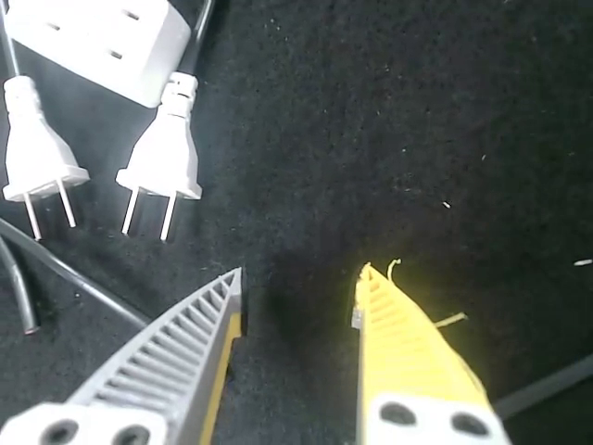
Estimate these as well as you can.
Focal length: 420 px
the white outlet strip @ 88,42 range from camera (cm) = 12.2
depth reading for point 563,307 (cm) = 11.8
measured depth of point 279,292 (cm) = 13.2
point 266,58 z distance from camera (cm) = 13.4
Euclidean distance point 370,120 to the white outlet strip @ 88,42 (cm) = 8.5
